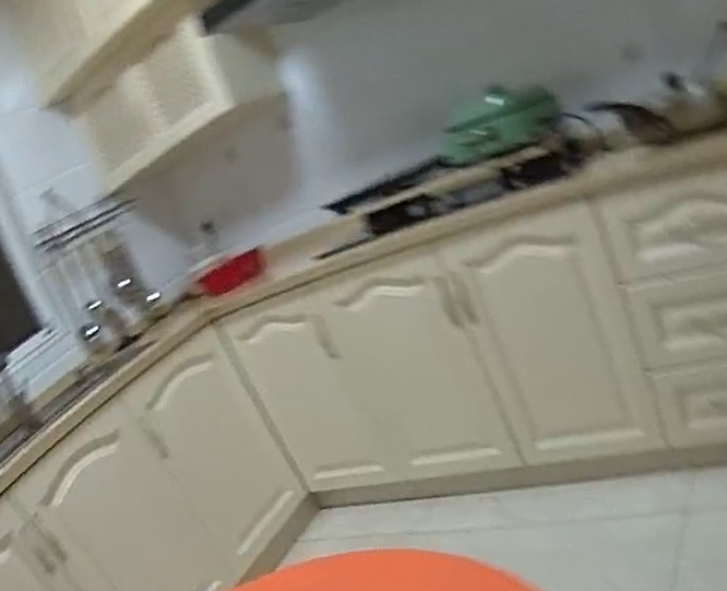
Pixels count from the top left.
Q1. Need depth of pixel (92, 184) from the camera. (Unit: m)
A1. 2.45 meters

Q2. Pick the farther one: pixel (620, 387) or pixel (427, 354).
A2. Pixel (427, 354)

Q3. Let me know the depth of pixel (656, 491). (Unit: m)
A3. 1.48 meters

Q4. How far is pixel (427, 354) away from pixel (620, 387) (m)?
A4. 0.50 meters

